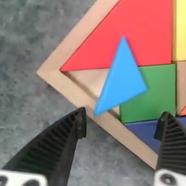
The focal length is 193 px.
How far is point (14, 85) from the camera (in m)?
0.124
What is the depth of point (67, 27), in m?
0.122
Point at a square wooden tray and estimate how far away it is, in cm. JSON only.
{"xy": [89, 23], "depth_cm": 11.9}
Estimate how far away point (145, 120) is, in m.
0.127
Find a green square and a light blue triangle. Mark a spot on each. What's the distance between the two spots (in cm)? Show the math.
Green square: pixel (151, 93), depth ≈ 12.5 cm
Light blue triangle: pixel (121, 79), depth ≈ 11.9 cm
Gap in the image plane ≈ 2.2 cm
Depth gap = 12.5 − 11.9 = 0.6 cm
Straight-line distance = √(gap in the image plane² + depth gap²) = √(2.2² + 0.6²) = 2.3 cm
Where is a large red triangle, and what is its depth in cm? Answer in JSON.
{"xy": [138, 31], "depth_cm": 11.9}
